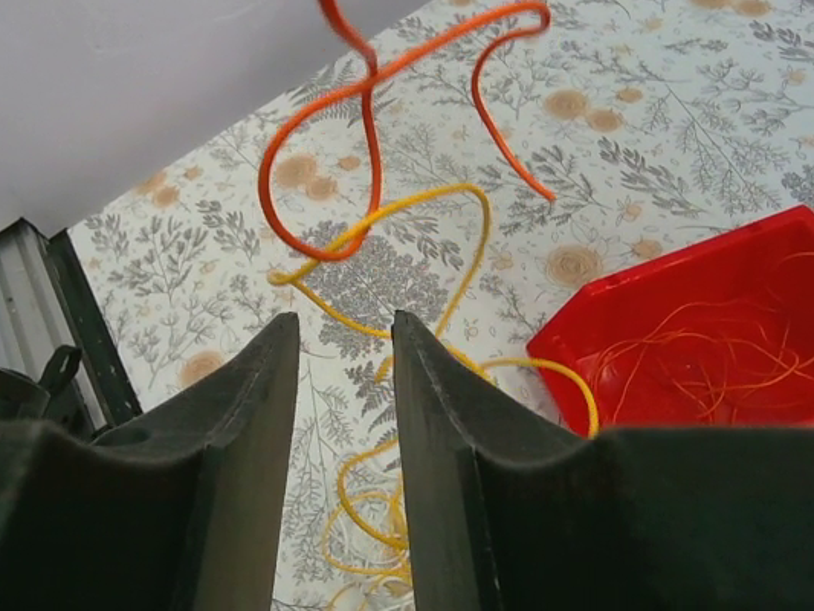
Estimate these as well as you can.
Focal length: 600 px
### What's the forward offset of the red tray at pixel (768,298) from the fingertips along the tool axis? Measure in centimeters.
roughly 14.1 cm

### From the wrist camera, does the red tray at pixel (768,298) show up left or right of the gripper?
right

